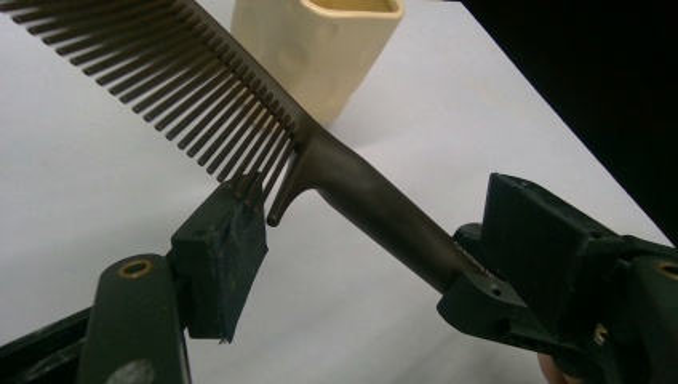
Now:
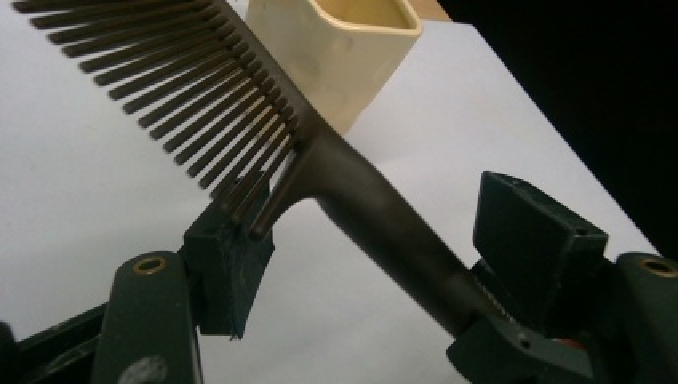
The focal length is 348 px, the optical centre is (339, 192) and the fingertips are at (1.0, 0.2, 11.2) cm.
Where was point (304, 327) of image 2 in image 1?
[306, 300]
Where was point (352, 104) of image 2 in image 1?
[341, 89]
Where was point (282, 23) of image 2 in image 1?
[269, 13]
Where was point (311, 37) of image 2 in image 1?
[297, 25]
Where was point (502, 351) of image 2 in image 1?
[479, 300]
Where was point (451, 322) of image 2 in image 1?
[438, 282]
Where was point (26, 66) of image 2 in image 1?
[26, 70]
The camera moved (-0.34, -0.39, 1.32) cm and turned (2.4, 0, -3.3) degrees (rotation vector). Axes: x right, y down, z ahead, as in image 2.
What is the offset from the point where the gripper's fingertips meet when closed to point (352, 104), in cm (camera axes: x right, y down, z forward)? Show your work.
Same point in image 1: (341, 89)
Lens distortion: small
Corrected for the turn = (341, 89) rotated by (-2.4, 0, 3.3) degrees = (346, 105)
Disparity in x = 346 - 352 = -6 px, too small to triangulate
Depth by eye ≈ 23.7 cm
Right of the camera = (x - centre x) * depth / focal length = (352 - 339) * 23.7 / 348 = 0.9 cm
Down from the camera = (y - centre y) * depth / focal length = (104 - 192) * 23.7 / 348 = -6.0 cm
Offset = (right, down, depth) - fingertips = (0.9, -6.0, 23.7) - (1.0, 0.2, 11.2) = (-0.1, -6.2, 12.5) cm
Between the fingers? no
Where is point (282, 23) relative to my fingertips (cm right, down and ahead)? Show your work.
Same point in image 1: (269, 13)
Lens distortion: small
Corrected for the turn = (269, 13) rotated by (-2.4, 0, 3.3) degrees = (280, 27)
Disparity in y = 27 - 23 = 4 px, too small to triangulate
Depth by eye ≈ 18.8 cm
Right of the camera = (x - centre x) * depth / focal length = (282 - 339) * 18.8 / 348 = -3.1 cm
Down from the camera = (y - centre y) * depth / focal length = (23 - 192) * 18.8 / 348 = -9.1 cm
Offset = (right, down, depth) - fingertips = (-3.1, -9.1, 18.8) - (1.0, 0.2, 11.2) = (-4.1, -9.3, 7.6) cm
Between the fingers? no
